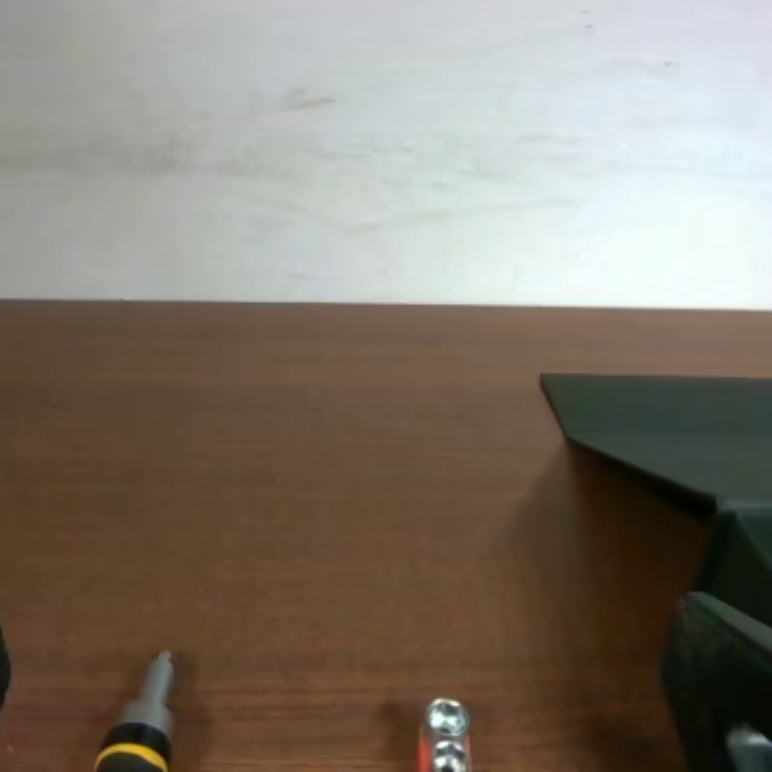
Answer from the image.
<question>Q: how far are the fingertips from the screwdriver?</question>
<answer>Approximately 7.2 in</answer>
